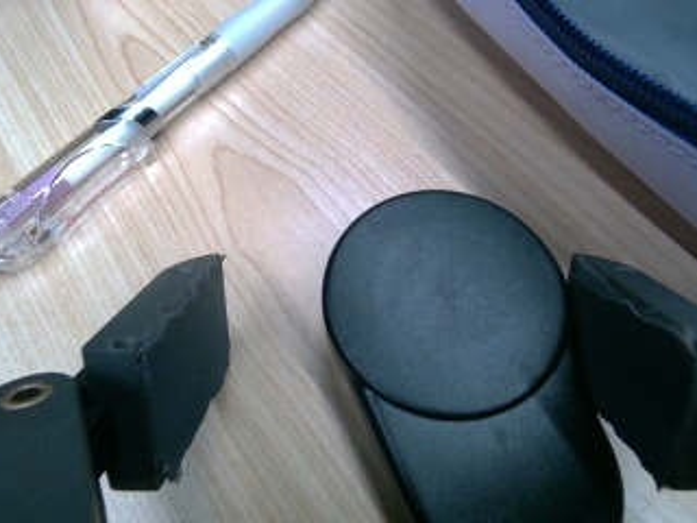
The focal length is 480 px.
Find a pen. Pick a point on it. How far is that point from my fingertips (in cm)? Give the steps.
Where the fingertips would meet: at (393, 288), depth ≈ 11.2 cm
Pen: at (25, 223), depth ≈ 11.0 cm
Forward = object depth - fingertip depth = 11.0 - 11.2 = -0.2 cm
Right of the fingertips ≈ -8.6 cm
Down from the fingertips ≈ -1.5 cm
Distance = sqrt(forward^2 + right^2 + down^2) = sqrt((-0.2)^2 + (-8.6)^2 + (-1.5)^2) = 8.7 cm
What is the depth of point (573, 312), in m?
0.085
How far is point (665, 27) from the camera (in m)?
0.139
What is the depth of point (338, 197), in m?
0.123
